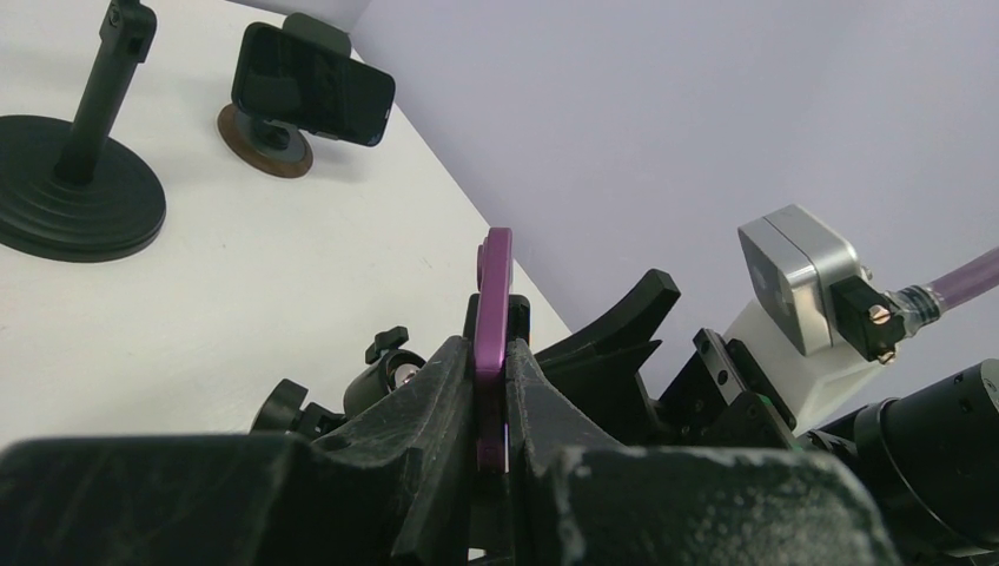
If this photo were printed on thin paper, held up to a light and viewed from the back, on which side would the gooseneck stand at <81, 191> be: right or left?
right
If the gripper slid straight sideways into the dark phone at <303, 87>, which side of the dark phone at <303, 87>, as the camera sees it, would not take the hit, right or left?
left
Turning the photo upside down by spinning it 180 degrees, on which side would the dark phone at <303, 87> appear, right or left?
right
Viewed in portrait after an anticlockwise quarter-turn, does the gooseneck stand at <81, 191> lie toward the bottom or top?
bottom
